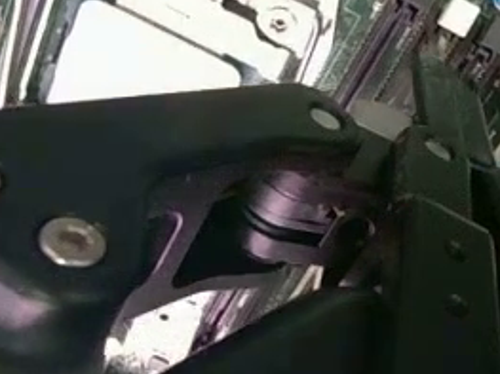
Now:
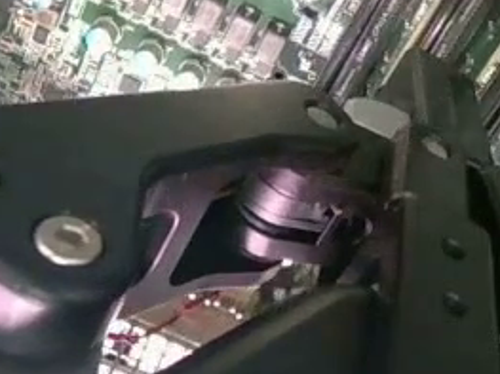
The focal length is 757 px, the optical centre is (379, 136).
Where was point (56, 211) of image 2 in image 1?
on the gripper
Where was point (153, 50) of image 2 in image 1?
hidden
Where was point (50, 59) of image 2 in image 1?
out of view
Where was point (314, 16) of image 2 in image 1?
hidden
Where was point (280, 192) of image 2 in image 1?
moved
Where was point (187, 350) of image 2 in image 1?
out of view
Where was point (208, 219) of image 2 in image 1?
on the gripper
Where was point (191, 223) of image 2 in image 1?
on the gripper
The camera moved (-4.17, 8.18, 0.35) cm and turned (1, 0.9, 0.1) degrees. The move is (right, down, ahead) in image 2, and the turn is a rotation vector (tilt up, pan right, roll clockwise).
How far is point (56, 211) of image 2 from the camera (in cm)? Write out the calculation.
Same point in image 1: it moves with the camera, so can't triangulate
Depth ≈ 7.5 cm
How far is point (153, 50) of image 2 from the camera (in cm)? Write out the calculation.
Same point in image 1: hidden, so can't triangulate
Depth ≈ 23.1 cm
